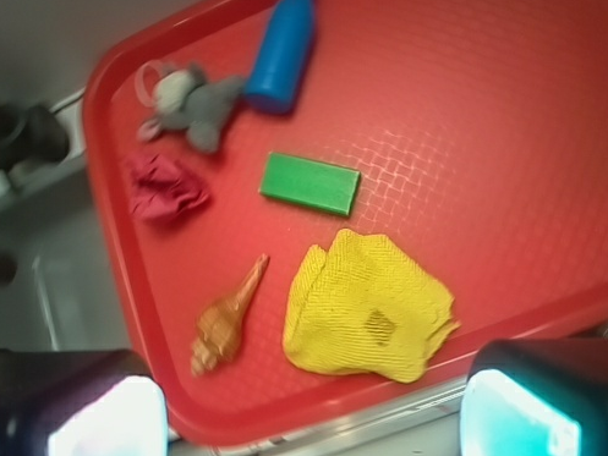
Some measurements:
depth of the spot at pixel (180, 202) -> roughly 32.9 cm
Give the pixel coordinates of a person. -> I'd need a view that shows the person, and this one doesn't.
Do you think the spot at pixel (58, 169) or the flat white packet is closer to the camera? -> I don't see the flat white packet anywhere in the frame.
How far away does the yellow cloth sit from the point where this was shot? -> roughly 27.9 cm
Find the shell. Give the pixel, then the depth in cm. -> (228, 318), 30.6 cm
